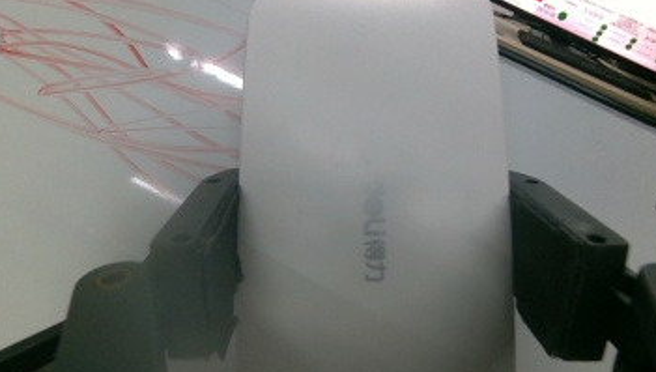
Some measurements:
line length pixel (643,2) to the red scribbles near (94,70) (m) = 1.645
estimated depth of the red scribbles near (94,70) (m) = 0.128
pixel (643,2) vs the eraser near (374,171) farther = pixel (643,2)
pixel (90,60) farther than pixel (253,223) by (m) = 0.040
which nearer pixel (529,139) vs pixel (318,197) = pixel (318,197)
